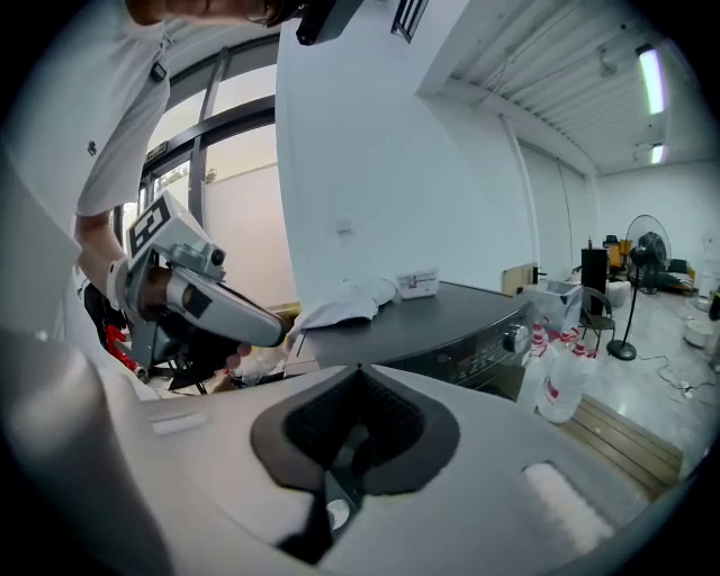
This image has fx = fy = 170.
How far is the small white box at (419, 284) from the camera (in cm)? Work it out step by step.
Actual span ≈ 13.5 cm
Edge pixels: (397, 288), (437, 281)
Span in pixels = √((437 − 397)² + (288 − 281)²) = 41 px
Depth = focal length × actual span / span in pixels = 170 × 13.5 / 41 = 56.0 cm
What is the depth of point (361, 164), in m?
1.00
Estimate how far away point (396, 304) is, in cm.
53.2
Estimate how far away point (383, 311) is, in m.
0.50
